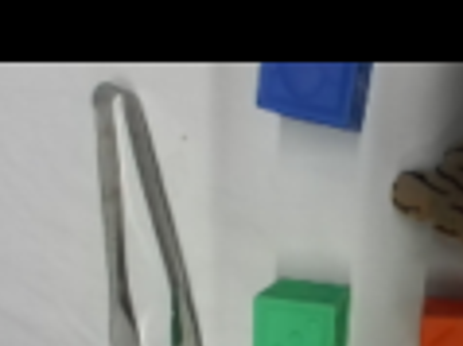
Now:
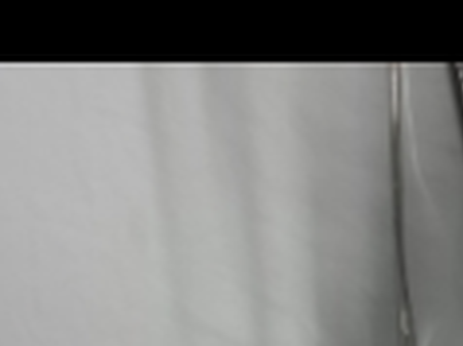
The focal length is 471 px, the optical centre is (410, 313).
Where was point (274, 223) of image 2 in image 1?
[40, 241]
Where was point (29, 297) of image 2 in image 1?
out of view
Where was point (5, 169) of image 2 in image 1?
out of view
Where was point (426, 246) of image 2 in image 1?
[140, 267]
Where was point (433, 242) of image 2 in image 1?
[145, 265]
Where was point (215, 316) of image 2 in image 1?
[0, 300]
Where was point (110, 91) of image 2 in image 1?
out of view
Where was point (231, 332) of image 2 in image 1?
[11, 312]
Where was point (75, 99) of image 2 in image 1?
out of view
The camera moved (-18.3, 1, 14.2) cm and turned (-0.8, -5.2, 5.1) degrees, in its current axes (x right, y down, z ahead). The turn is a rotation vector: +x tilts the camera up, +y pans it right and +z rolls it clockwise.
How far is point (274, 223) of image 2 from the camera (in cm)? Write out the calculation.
In image 1: (40, 241)
Lens distortion: small
Corrected for the turn = (40, 241) rotated by (0.8, 5.2, -5.1) degrees = (99, 268)
Shift in x = 99 - 274 = -175 px
Pixels from centre = 99 - 410 = -311 px
Depth = (focal length · move right - pixels from centre · move ahead) / shift = (471 · (-18.3) - (-311) · 14.2) / (-175) = (-8619.3 - (-4416.2)) / (-175) = -4203.1 / (-175) = 24.0 cm
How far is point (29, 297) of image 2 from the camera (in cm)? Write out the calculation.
In image 1: out of view, so can't triangulate
Depth ≈ 27.0 cm
